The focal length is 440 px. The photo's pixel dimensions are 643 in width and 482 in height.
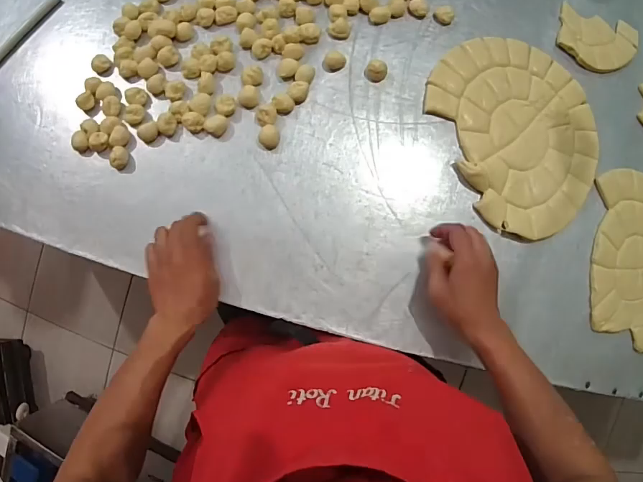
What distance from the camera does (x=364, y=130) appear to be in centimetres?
62.0

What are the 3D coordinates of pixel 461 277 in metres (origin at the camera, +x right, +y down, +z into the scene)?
(0.168, 0.043, 0.513)

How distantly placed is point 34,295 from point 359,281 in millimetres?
1382

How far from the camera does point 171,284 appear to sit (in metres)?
0.53

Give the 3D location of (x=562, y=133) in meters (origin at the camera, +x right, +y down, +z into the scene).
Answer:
(0.386, -0.170, 0.617)

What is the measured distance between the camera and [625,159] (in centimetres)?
63.6

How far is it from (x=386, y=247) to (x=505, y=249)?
18.2 centimetres

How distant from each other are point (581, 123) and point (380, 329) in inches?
18.48

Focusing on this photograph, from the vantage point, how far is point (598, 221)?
2.016 feet

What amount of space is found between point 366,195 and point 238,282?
8.33 inches

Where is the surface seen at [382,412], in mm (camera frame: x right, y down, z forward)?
(47, 131, 320)

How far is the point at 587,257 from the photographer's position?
61.3cm

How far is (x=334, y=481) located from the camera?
0.26 m

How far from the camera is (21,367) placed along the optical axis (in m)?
1.26

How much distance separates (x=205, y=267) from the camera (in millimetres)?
542

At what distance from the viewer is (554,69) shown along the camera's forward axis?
2.081 ft
